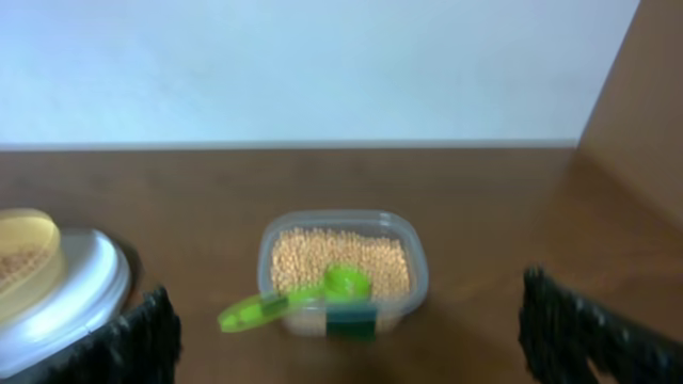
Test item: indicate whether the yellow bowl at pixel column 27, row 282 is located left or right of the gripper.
Left

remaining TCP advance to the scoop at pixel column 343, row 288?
Approx. 19.2 centimeters

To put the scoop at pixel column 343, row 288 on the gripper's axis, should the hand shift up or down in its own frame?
Down

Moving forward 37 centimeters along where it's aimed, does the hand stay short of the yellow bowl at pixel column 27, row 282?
No

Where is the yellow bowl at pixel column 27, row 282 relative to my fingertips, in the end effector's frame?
28.6 centimeters left, 13.6 centimeters down, 17.7 centimeters forward

